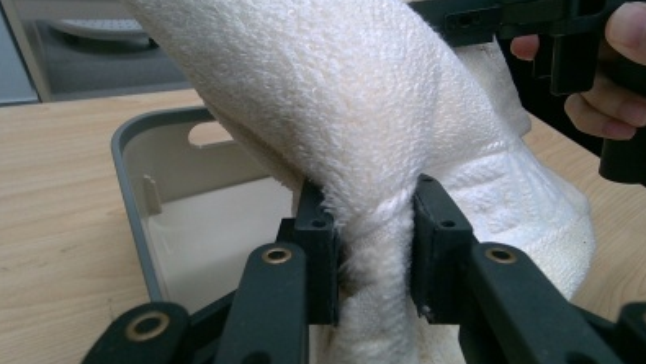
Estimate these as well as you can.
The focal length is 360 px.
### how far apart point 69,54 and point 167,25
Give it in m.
1.865 meters

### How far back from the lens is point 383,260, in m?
0.085 meters

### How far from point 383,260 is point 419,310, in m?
0.015 meters

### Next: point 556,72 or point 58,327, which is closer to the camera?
Point 556,72

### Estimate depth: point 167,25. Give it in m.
0.081 meters

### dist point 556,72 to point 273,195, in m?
0.248 meters

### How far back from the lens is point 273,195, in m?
0.344 meters

